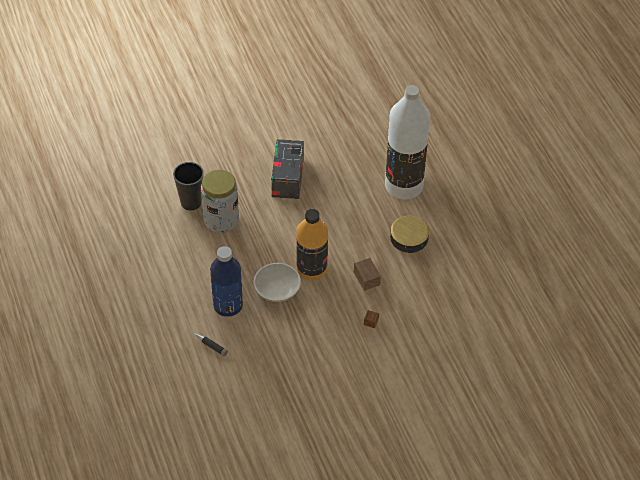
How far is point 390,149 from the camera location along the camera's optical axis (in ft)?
10.419

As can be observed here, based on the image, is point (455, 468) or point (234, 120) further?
point (234, 120)

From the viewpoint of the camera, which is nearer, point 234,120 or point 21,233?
point 21,233

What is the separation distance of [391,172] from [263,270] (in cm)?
37.2

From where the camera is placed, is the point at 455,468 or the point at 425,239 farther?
the point at 425,239

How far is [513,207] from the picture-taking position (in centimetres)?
326.4

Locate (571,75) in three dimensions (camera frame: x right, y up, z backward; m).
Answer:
(0.616, 0.403, -3.523)

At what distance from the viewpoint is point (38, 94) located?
3467 mm

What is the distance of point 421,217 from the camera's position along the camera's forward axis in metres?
3.243

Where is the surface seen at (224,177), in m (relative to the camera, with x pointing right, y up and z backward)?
(-0.208, 0.136, -3.136)

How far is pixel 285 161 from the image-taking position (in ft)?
10.678

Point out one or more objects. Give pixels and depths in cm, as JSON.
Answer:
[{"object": "block", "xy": [367, 274], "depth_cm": 310.2}, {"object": "bottle", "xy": [226, 283], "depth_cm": 297.6}]

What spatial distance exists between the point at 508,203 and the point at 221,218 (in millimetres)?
655

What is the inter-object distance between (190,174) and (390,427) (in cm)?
75.3

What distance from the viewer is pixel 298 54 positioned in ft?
11.677

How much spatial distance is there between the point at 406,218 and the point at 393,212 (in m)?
0.063

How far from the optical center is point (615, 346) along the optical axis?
3033 mm

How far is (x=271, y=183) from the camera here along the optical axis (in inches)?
127.44
